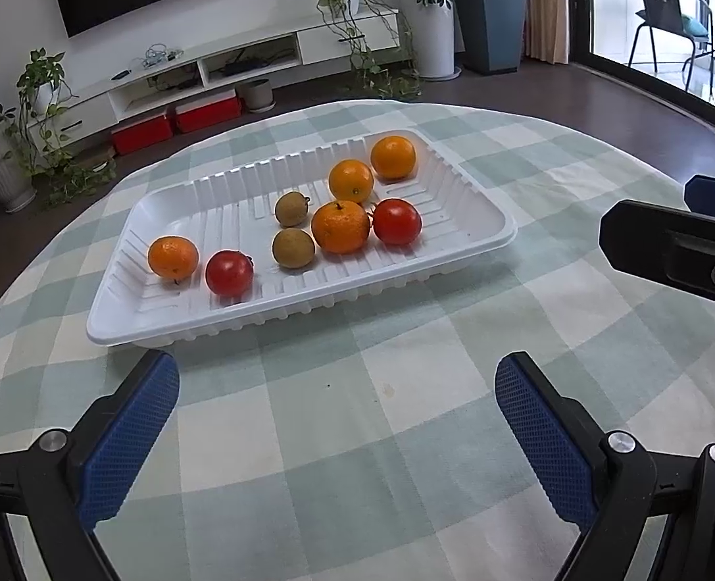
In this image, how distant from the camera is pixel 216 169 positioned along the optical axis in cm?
39.9

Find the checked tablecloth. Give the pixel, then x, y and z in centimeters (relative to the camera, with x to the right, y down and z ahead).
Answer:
(362, 453), at (0.3, 7.3, 17.1)

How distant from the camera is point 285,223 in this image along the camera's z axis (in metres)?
0.299

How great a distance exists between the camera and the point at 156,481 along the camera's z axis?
0.164 metres

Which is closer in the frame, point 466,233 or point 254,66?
point 466,233

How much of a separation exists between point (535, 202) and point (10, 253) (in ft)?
5.789

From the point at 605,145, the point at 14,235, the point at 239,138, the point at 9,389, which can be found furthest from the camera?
the point at 14,235

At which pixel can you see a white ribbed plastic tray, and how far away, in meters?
(191,321), 0.198 meters

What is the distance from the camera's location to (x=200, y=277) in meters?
0.271

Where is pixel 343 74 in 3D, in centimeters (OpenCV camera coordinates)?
(-6.8, -114.5, 194.6)

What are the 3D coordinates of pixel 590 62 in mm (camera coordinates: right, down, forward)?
(1467, -1341, 1907)

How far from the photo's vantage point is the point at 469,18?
5.506 feet

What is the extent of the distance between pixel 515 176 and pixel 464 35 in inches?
77.44

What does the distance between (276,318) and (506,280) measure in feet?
0.453

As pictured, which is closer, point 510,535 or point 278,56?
point 510,535

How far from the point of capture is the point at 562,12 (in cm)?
166.8

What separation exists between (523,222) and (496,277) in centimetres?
6.3

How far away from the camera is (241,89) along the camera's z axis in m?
1.764

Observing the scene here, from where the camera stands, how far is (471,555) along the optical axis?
13.0cm
